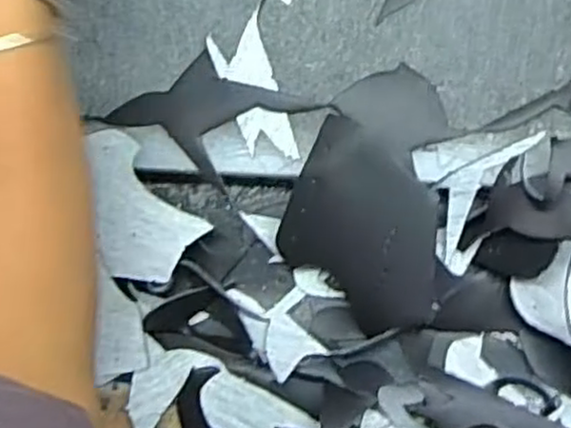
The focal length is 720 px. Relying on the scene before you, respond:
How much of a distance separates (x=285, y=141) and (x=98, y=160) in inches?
4.82

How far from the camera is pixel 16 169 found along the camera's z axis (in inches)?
12.77

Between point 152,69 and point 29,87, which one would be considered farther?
point 152,69

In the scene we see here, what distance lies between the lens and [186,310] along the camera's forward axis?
1.552ft

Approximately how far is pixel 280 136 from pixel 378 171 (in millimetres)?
65

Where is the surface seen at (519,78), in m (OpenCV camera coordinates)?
(0.140, -0.081, 0.434)

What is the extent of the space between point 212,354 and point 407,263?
140 mm

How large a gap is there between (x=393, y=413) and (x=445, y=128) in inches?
6.89

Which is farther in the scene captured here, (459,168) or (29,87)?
(459,168)

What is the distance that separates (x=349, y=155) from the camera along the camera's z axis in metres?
0.442

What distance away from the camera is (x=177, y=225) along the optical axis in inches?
18.14

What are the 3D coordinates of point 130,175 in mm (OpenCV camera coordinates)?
(-100, -25, 459)

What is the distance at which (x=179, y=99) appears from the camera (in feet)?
1.516

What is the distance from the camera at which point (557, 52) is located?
0.432m

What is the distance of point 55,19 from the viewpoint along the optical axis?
0.346 meters

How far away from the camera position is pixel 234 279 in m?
0.483

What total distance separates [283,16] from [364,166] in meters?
0.110

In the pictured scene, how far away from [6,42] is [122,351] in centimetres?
22.0

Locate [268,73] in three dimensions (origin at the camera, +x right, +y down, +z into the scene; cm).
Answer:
(-1.1, -8.9, 45.2)

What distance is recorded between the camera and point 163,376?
461mm
